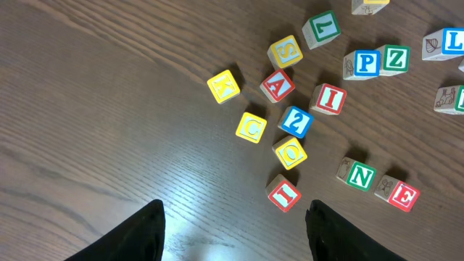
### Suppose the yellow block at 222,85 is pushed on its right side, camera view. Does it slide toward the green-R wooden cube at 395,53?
no

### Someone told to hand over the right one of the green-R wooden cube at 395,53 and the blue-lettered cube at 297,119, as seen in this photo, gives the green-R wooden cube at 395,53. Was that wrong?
no

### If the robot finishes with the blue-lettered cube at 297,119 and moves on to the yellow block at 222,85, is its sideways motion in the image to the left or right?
left

